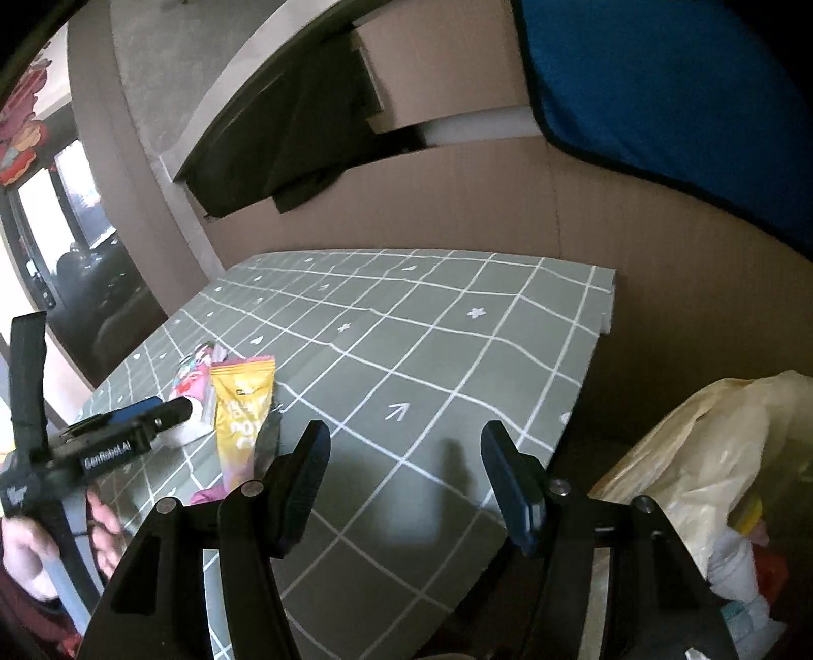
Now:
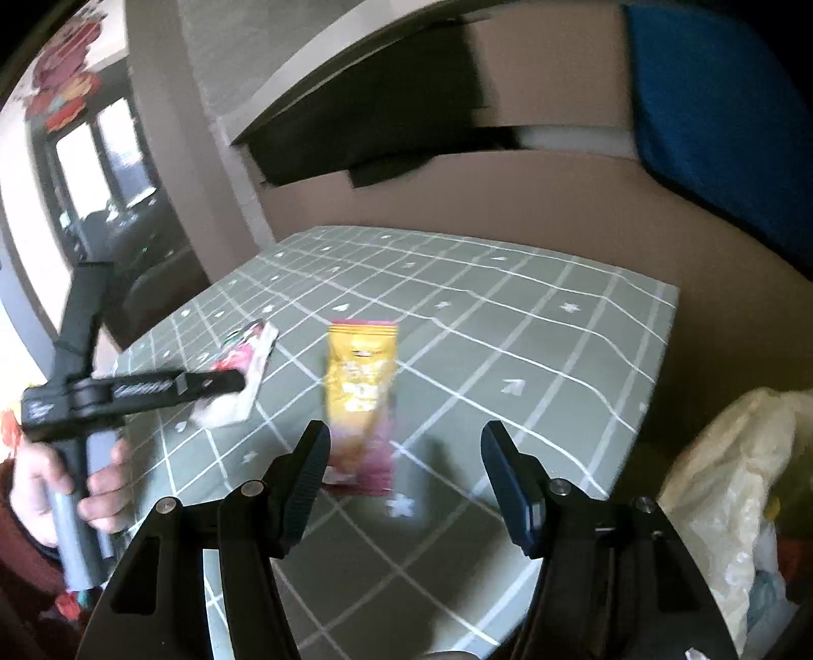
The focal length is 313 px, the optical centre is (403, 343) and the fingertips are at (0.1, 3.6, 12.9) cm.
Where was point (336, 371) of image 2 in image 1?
[222, 412]
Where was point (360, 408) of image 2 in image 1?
[246, 446]
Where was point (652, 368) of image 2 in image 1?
[579, 368]
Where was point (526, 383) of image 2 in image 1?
[412, 407]
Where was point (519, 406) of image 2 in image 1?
[401, 435]
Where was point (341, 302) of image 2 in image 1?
[257, 335]
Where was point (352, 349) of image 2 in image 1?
[236, 388]
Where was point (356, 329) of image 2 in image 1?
[240, 368]
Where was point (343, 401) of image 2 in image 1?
[235, 439]
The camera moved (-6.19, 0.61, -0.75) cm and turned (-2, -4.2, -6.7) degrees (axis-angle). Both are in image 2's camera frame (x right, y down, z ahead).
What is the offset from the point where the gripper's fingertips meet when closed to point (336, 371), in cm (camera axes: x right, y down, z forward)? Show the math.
Match in image 1: (222, 412)
Lens distortion: too large to triangulate
Depth by eye: about 18.1 cm
Right of the camera = (x - centre x) * depth / focal length = (336 - 403) * 18.1 / 313 = -3.9 cm
Down from the camera = (y - centre y) * depth / focal length = (371 - 343) * 18.1 / 313 = 1.6 cm
Offset = (right, down, depth) - fingertips = (-3.9, 1.6, 18.1) - (0.1, 3.6, 12.9) = (-4.0, -2.0, 5.2) cm
Between the fingers? no
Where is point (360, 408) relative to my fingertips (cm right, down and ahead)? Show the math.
Match in image 1: (246, 446)
Lens distortion: too large to triangulate
Depth by eye: about 16.8 cm
Right of the camera = (x - centre x) * depth / focal length = (360 - 403) * 16.8 / 313 = -2.3 cm
Down from the camera = (y - centre y) * depth / focal length = (408 - 343) * 16.8 / 313 = 3.5 cm
Offset = (right, down, depth) - fingertips = (-2.3, 3.5, 16.8) - (0.1, 3.6, 12.9) = (-2.4, -0.1, 3.9) cm
Between the fingers? no
